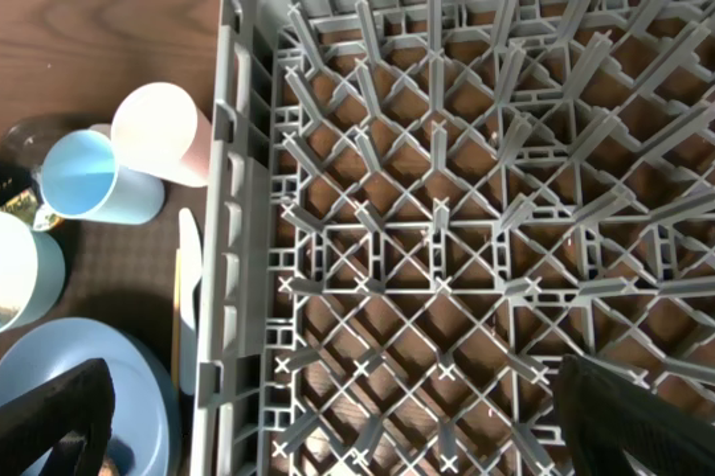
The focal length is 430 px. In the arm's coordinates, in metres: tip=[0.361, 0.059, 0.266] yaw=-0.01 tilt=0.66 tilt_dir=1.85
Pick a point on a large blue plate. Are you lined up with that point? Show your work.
Large blue plate: at (73, 339)
Spot straight below the gripper: (409, 341)
Offset right in the image ≈ -0.304 m
Offset up in the image ≈ -0.001 m
Image right, in the arm's axes = (cos(yaw), sin(yaw)) = (cos(-0.01), sin(-0.01)) = (1.000, -0.010)
Image up, in the arm's axes = (-sin(yaw), cos(yaw)) = (0.010, 1.000)
Move = offset right × image right + offset up × image up = -0.304 × (1.000, -0.010) + (-0.001) × (0.010, 1.000) = (-0.304, 0.002) m
Goal = tip + move = (0.361, 0.059) + (-0.304, 0.002) = (0.057, 0.061) m
Distance to move = √((-0.304)² + 0.002²) = 0.304 m
Lined up (within 0.02 m)? 0.304 ≥ 0.02, so no
